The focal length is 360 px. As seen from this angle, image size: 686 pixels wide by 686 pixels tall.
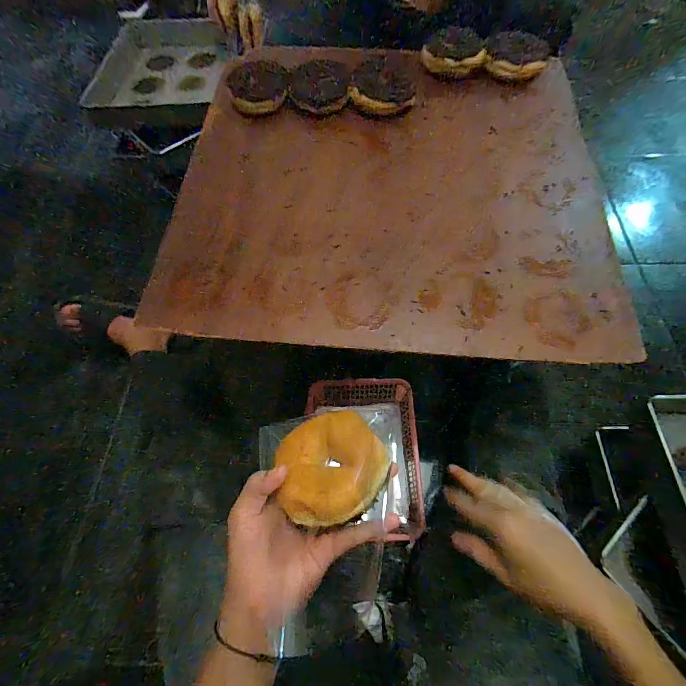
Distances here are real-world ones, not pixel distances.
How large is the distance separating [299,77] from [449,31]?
0.252 m

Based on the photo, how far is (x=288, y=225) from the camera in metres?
0.459

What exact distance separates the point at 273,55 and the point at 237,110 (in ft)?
0.310

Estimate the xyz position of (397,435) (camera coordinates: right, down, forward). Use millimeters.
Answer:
(101, 173, 665)

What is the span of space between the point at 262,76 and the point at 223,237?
29.2 centimetres

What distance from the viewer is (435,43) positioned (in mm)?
572

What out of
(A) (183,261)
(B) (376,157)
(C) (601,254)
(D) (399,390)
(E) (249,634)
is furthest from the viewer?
(D) (399,390)

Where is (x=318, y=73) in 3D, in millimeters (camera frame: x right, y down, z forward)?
(-37, -413, 547)

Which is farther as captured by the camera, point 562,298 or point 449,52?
point 449,52

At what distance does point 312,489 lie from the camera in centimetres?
26.8

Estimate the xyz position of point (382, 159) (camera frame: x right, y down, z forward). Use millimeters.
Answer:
(59, -275, 533)

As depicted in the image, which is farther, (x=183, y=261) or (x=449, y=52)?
(x=449, y=52)

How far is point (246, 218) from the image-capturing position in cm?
44.0

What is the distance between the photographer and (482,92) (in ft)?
1.906

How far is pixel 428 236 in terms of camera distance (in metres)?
0.461

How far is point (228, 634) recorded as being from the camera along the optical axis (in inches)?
9.78

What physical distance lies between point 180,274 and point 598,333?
1.481 ft

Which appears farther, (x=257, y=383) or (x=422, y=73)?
(x=422, y=73)

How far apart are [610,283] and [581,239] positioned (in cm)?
7.2

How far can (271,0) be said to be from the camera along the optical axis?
1.630ft

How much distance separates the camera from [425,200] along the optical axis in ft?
1.606

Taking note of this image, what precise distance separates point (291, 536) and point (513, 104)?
681 millimetres

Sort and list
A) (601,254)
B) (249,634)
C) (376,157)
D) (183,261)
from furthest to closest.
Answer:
1. (376,157)
2. (601,254)
3. (183,261)
4. (249,634)
